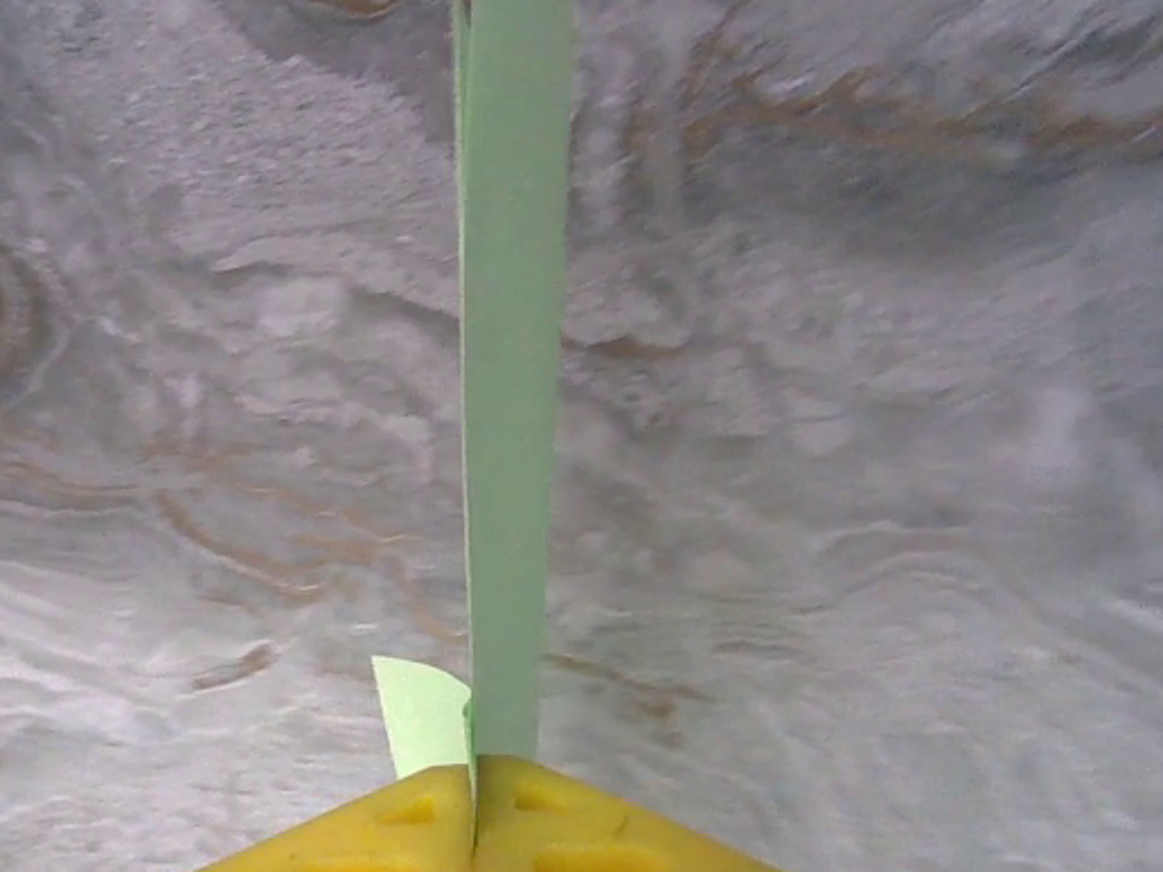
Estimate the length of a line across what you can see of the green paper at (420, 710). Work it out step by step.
Real size ~ 2.0 cm
Opposite edges: (383, 718), (467, 702)
Apparent size = sqrt((467 - 383)**2 + (718 - 702)**2) = 86 px
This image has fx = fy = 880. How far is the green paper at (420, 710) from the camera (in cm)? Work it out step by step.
Depth = focal length * real size / apparent size = 880 * 2.0 / 86 = 20.5 cm
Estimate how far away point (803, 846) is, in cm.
18.5
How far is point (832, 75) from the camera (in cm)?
19.3
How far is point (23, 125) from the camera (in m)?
0.246
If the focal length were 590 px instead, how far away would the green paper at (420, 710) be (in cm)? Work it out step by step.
Depth = focal length * real size / apparent size = 590 * 2.0 / 86 = 13.7 cm
